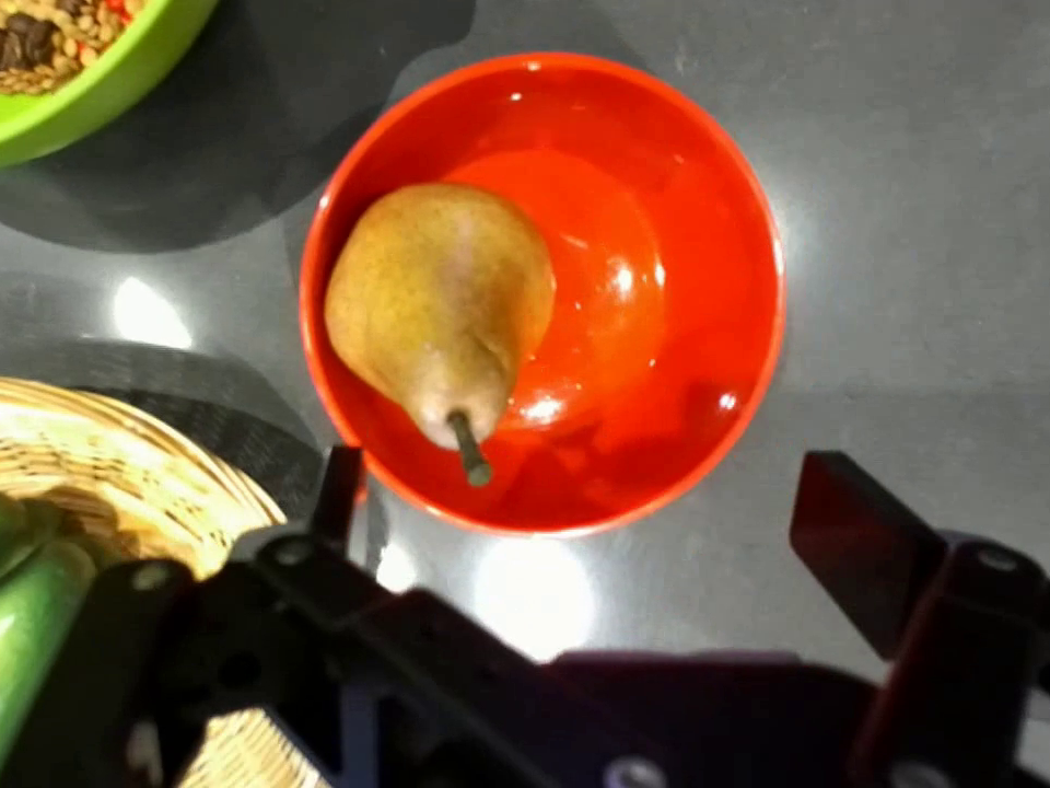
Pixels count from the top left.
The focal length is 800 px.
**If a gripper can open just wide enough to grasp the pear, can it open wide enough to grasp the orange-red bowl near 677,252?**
no

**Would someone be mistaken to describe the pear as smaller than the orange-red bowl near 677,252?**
no

